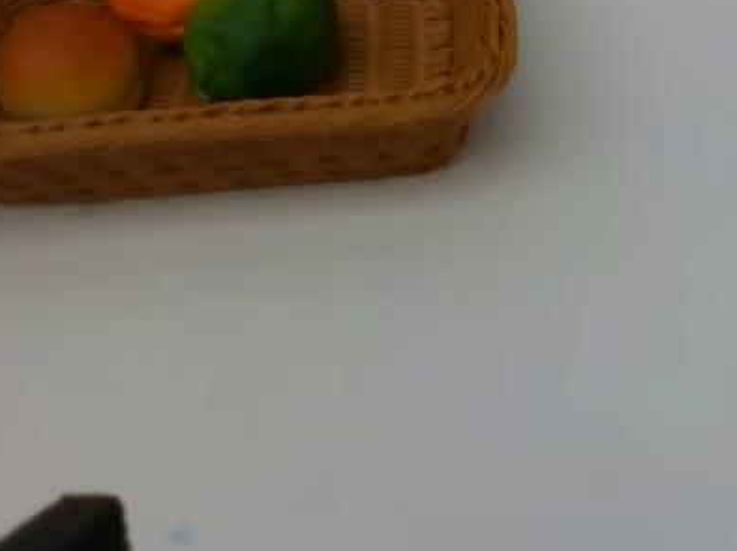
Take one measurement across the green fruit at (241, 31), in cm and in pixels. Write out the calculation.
Physical size ≈ 7.3 cm
Opposite edges: (185, 37), (338, 23)
Size in the image = √((338 − 185)² + (37 − 23)²) = 154 px
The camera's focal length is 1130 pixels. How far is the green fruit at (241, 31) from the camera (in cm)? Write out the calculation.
Depth = focal length × physical size / size in the image = 1130 × 7.3 / 154 = 53.6 cm
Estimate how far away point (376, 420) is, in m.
0.452
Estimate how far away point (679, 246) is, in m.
0.508
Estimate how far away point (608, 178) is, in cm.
54.2
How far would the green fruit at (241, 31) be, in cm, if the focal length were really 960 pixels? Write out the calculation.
Depth = focal length × physical size / size in the image = 960 × 7.3 / 154 = 45.5 cm
